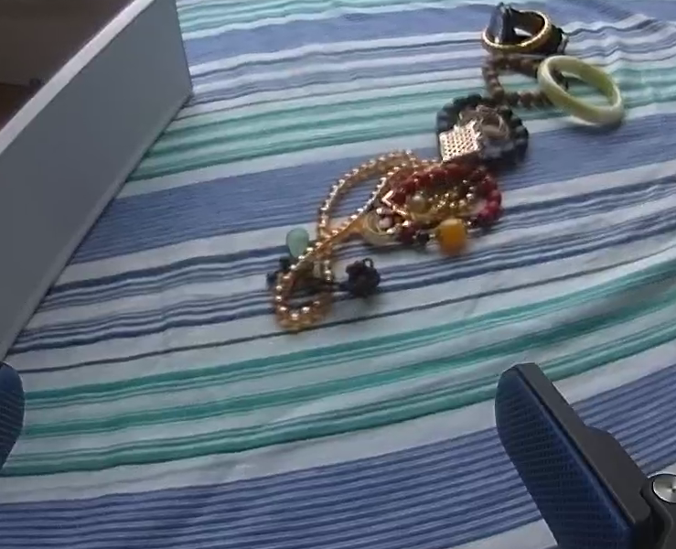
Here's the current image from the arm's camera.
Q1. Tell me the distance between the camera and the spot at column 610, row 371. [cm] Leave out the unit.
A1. 27.8

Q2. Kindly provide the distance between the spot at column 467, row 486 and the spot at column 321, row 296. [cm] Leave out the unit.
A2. 12.8

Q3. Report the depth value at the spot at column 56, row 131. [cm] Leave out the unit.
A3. 28.0

